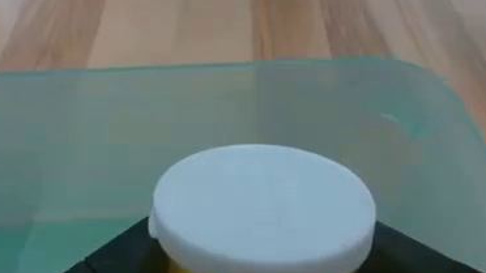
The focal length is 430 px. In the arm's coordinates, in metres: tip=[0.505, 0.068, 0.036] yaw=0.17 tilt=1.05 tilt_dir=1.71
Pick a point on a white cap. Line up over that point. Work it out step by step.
White cap: pixel (263, 213)
Going straight down, the gripper lands at: (256, 223)
Gap right in the picture: about -0.003 m
Gap up in the picture: about -0.014 m, after correcting for the viewing angle (in raw pixels, the point is above the landing spot)
Picture right, in the arm's axes = (cos(yaw), sin(yaw)) = (cos(0.17), sin(0.17)) = (0.986, 0.169)
Picture up, in the arm's axes = (-sin(yaw), cos(yaw)) = (-0.169, 0.986)
Move = gap right * picture right + gap up * picture up = -0.003 * (0.986, 0.169) + (-0.014) * (-0.169, 0.986) = (-0.001, -0.014) m
Target = tip + move = (0.505, 0.068) + (-0.001, -0.014) = (0.504, 0.054) m
Distance to move = sqrt((-0.001)^2 + (-0.014)^2) = 0.014 m
Already lined up (within 0.02 m)? 0.014 < 0.02, so yes
